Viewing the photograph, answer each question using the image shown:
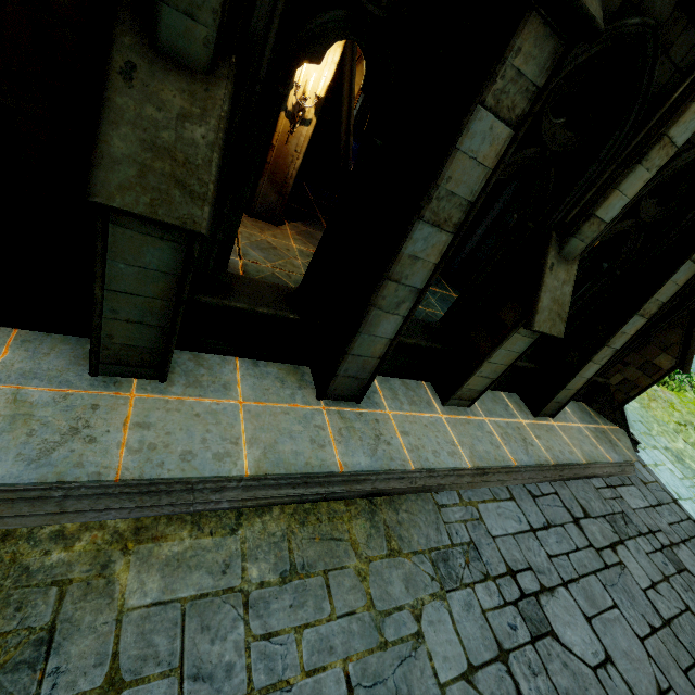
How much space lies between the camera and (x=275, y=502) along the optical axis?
3.77 m

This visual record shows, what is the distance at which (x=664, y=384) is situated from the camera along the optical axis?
13492 mm

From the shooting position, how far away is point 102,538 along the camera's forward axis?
9.52 ft

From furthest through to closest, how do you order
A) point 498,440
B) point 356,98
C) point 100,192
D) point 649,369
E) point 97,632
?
point 356,98, point 649,369, point 498,440, point 97,632, point 100,192

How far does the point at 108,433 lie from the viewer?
3240 millimetres

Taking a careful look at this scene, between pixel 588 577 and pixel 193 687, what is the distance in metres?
5.39

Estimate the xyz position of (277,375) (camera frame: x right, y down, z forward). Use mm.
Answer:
(-967, 382, 4797)

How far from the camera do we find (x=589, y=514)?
623 centimetres

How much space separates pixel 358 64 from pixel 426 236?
48.7 feet

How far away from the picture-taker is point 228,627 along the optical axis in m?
2.86

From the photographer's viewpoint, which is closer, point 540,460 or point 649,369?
point 540,460

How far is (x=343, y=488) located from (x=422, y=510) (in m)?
1.20

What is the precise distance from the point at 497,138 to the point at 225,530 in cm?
461

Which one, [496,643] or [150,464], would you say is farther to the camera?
[496,643]

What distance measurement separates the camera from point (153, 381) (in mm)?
3854

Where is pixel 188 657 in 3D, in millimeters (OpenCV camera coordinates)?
(-1202, 2342, 2625)

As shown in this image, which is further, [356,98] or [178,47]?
[356,98]

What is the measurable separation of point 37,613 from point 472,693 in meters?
3.77

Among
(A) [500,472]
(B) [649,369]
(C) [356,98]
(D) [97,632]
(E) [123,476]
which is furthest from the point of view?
(C) [356,98]

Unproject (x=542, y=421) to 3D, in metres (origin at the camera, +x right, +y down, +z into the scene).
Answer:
(4.11, 1.57, 7.33)

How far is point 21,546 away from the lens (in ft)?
8.70

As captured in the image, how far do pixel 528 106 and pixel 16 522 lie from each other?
564 centimetres

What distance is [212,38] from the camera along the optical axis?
2418 mm
